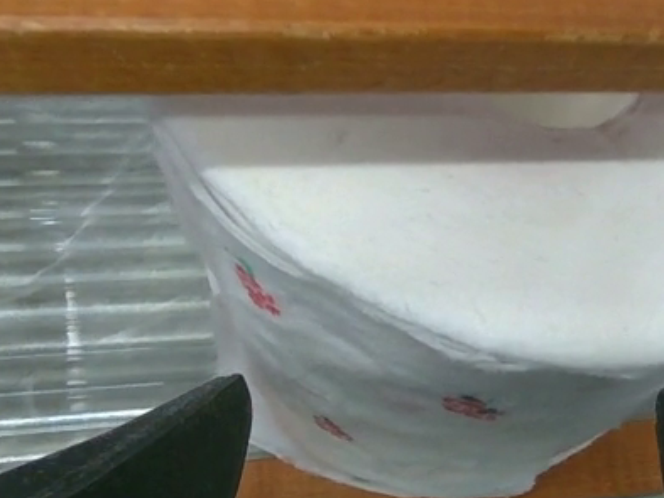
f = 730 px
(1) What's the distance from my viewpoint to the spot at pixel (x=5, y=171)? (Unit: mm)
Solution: ~245 millimetres
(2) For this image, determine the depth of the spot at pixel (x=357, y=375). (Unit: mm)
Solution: ~109 millimetres
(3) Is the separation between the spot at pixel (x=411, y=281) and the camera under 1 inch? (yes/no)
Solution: no
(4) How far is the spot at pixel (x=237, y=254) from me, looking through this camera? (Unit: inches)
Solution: ~4.0 inches
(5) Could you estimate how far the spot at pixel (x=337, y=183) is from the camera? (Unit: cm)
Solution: ~9.2 centimetres
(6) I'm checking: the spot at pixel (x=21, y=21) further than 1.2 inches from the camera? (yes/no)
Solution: yes
